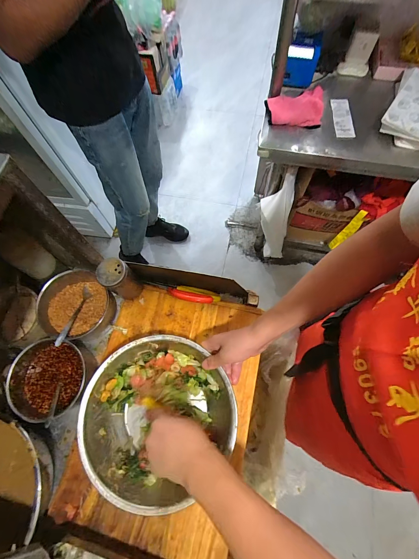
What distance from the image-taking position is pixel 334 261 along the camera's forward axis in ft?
1.237

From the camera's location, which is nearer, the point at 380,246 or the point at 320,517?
the point at 380,246

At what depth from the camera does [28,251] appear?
0.541 metres

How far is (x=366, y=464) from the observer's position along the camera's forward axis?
15.57 inches

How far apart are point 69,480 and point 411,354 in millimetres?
607

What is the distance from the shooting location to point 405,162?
0.780 meters

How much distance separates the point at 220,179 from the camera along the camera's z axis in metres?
1.743

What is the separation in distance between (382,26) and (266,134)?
469mm

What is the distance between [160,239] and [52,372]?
1026mm

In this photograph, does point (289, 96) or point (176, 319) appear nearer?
point (176, 319)

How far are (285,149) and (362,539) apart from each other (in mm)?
1574

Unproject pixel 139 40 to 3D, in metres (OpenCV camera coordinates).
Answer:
(-0.330, -1.122, 1.273)

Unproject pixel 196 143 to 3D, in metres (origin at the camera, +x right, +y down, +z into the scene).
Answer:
(-0.084, -0.864, 1.720)

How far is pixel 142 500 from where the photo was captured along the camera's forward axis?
439mm

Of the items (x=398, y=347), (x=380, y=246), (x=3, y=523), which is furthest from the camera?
(x=3, y=523)

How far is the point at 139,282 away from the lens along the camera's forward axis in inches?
25.00

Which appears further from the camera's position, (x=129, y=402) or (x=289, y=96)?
(x=289, y=96)

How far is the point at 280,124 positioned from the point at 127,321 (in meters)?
0.729

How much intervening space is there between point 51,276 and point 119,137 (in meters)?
0.470

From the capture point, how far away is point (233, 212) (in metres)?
1.678

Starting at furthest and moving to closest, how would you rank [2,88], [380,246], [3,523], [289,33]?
[289,33] → [2,88] → [3,523] → [380,246]

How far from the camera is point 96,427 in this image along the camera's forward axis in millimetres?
495

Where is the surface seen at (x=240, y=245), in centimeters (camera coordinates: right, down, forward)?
(17.7, -20.0, 156.9)
